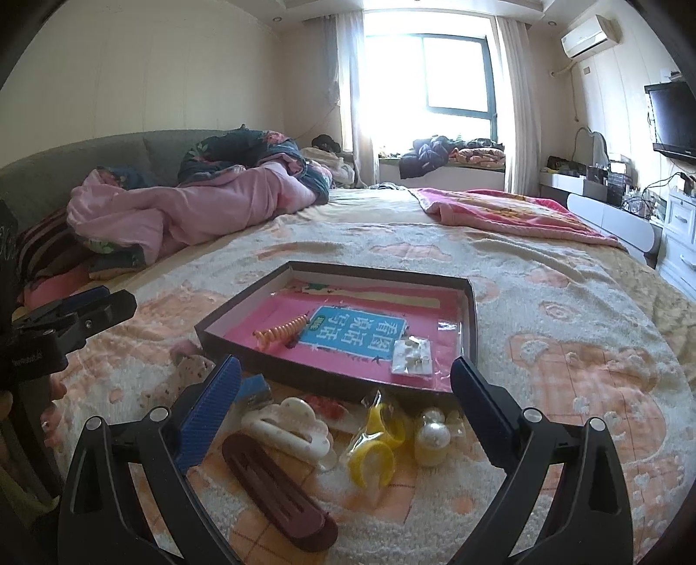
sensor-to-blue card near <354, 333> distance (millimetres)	318
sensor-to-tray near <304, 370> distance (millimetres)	224
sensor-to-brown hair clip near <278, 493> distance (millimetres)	132
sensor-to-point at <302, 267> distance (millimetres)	459
